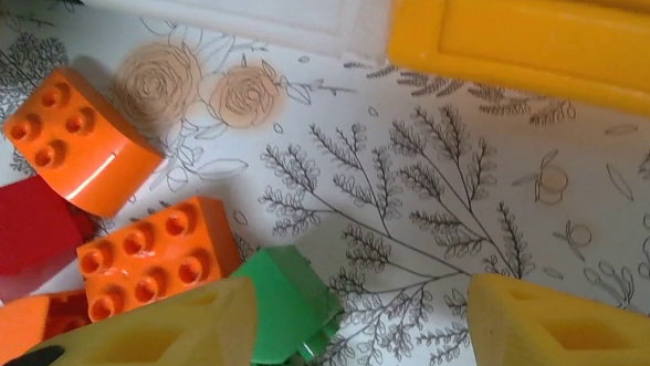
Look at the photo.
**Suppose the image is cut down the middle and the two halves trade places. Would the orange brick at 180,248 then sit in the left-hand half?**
no

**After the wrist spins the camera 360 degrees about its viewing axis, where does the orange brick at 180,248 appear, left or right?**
left

